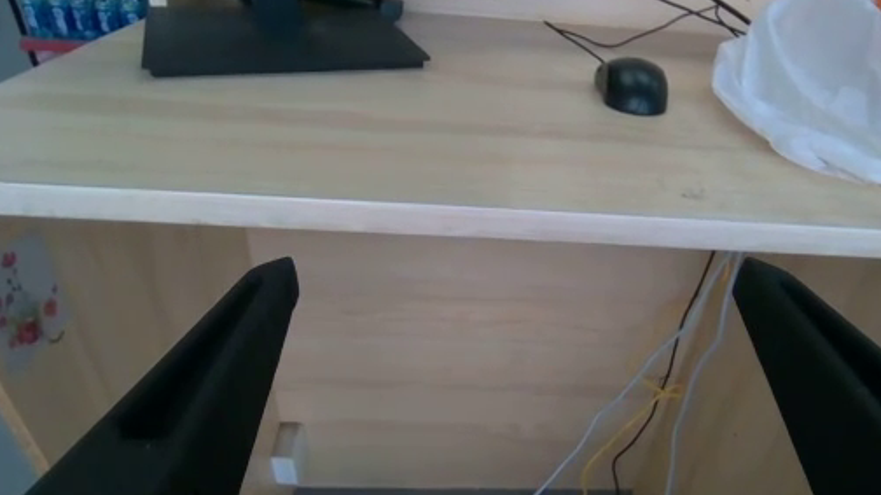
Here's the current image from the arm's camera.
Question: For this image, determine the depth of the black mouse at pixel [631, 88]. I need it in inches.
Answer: Depth: 17.6 in.

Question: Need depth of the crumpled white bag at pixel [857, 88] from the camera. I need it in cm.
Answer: That's 36.0 cm.

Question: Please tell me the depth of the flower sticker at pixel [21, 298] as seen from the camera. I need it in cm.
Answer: 43.9 cm from the camera.

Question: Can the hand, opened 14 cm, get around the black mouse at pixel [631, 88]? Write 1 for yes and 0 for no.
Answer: 1

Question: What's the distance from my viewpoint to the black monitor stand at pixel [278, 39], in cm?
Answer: About 49.4 cm.

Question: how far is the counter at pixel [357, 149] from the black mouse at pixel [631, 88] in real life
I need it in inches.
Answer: Looks like 9.1 in.

